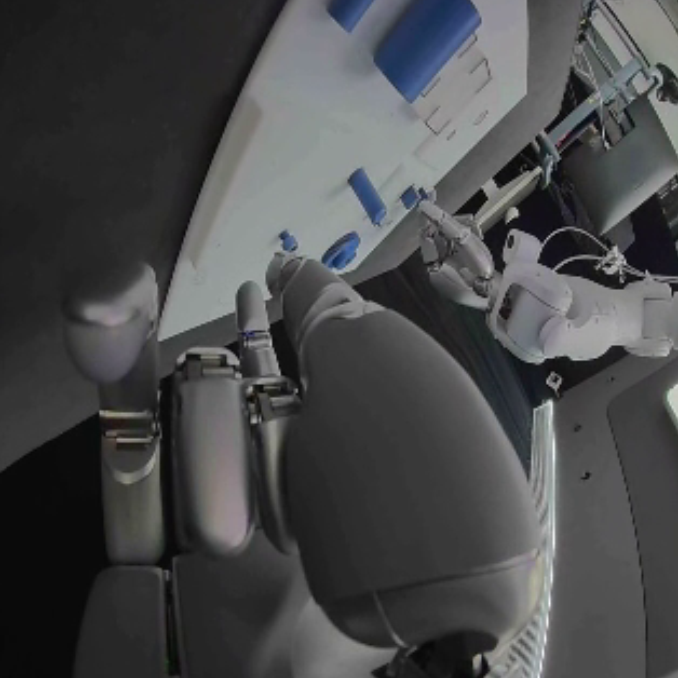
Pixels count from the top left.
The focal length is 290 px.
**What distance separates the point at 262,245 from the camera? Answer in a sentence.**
I'd say 0.226 m.

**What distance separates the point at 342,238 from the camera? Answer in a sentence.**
I'd say 0.362 m.

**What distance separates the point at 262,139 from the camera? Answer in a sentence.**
I'd say 0.134 m.

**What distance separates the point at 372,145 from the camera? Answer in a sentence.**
I'd say 0.225 m.

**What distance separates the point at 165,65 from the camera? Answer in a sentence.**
I'd say 0.084 m.

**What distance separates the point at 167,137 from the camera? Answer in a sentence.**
I'd say 0.112 m.

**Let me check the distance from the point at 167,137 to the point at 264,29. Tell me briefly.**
approx 0.061 m

